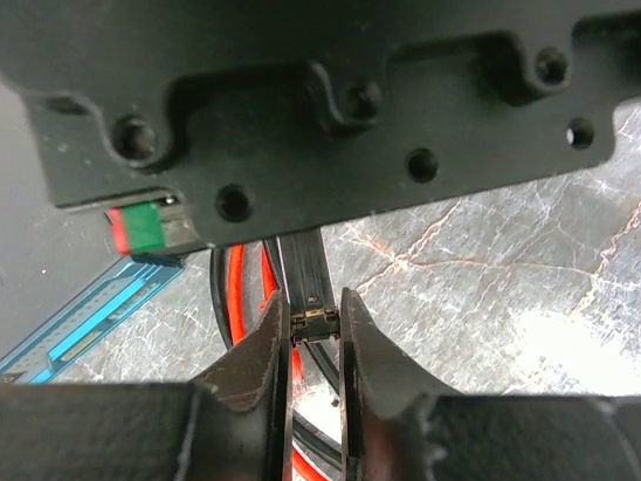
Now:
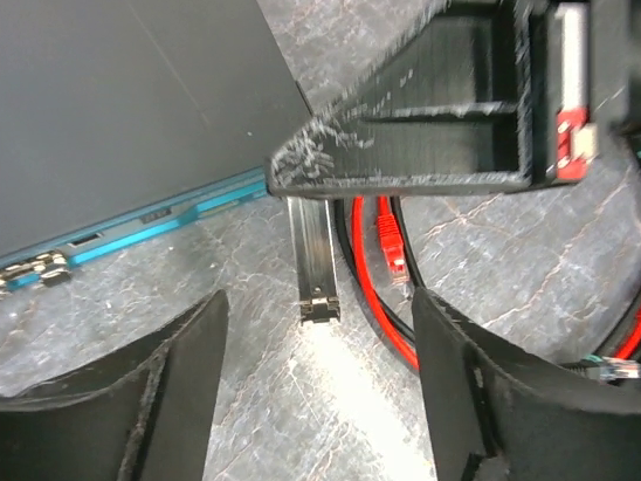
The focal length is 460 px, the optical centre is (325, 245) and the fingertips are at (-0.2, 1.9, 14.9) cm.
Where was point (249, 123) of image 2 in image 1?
[40, 258]
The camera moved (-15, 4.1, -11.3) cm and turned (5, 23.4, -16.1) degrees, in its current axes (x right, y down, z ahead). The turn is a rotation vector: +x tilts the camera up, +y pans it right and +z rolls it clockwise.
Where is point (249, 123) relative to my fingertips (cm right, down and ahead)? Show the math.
Same point in image 1: (40, 258)
Lens distortion: small
Corrected for the turn = (40, 258) rotated by (-5, -23.4, 16.1) degrees = (-326, 161)
Shift in x = -326 − 249 = -575 px
Pixels from centre = -326 − 325 = -651 px
Depth = (focal length × move right − pixels from centre × move ahead) ÷ shift = (460 × (-15) − (-651) × (-11.3)) ÷ (-575) = (-6900 − 7356.3) ÷ (-575) = -14256.3 ÷ (-575) = 24.8 cm
Right of the camera = (x − centre x) × depth ÷ focal length = (249 − 325) × 24.8 ÷ 460 = -4.1 cm
Down from the camera = (y − centre y) × depth ÷ focal length = (123 − 245) × 24.8 ÷ 460 = -6.6 cm
From the fingertips = (right, down, depth) − fingertips = (-4.1, -6.6, 24.8) − (-0.2, 1.9, 14.9) = (-3.9, -8.5, 9.9) cm
Would closing now pinch that exact spot? no
